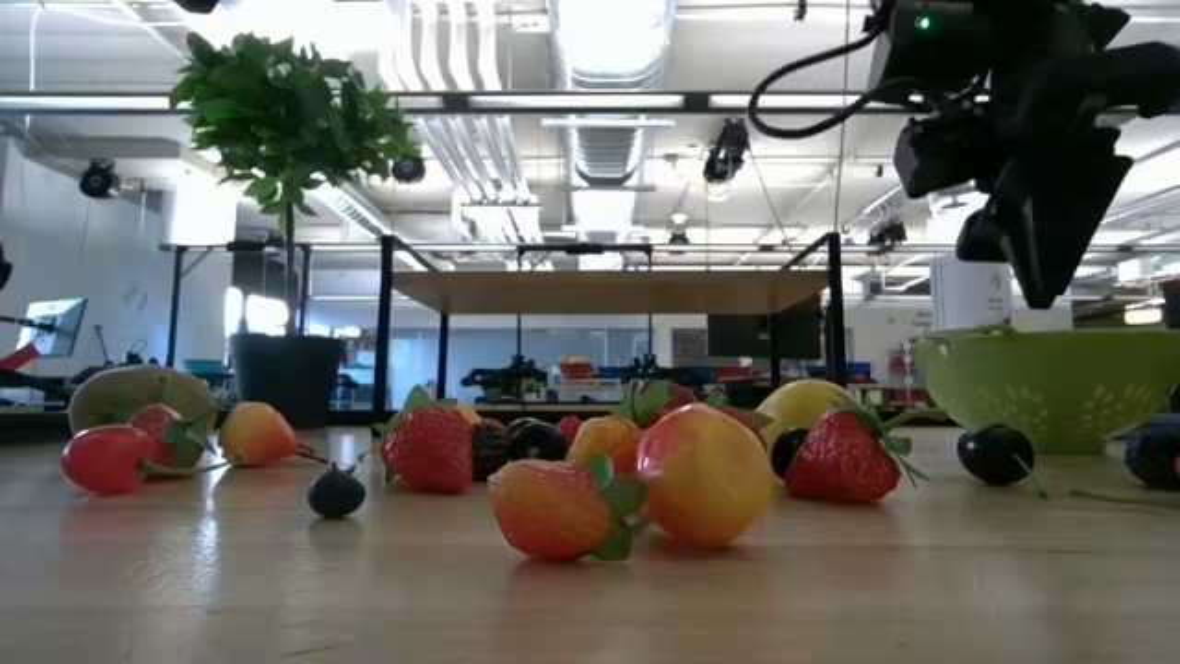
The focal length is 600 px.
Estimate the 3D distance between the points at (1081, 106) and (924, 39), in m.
0.118
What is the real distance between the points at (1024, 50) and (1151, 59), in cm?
11.2
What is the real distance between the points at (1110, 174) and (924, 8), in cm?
16.0
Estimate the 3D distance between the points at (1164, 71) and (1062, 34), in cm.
11.8
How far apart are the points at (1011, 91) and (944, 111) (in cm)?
5.5
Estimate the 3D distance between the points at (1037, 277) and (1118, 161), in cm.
7.3
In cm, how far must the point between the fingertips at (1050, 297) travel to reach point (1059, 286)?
1.3
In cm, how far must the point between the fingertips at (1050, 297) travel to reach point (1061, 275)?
1.6
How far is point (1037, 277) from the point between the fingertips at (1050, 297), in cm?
2.0
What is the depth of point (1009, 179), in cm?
35.7
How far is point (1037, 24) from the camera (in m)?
0.391
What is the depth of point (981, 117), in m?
0.377
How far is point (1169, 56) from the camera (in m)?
0.289
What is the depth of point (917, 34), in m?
0.400
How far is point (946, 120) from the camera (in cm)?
37.0
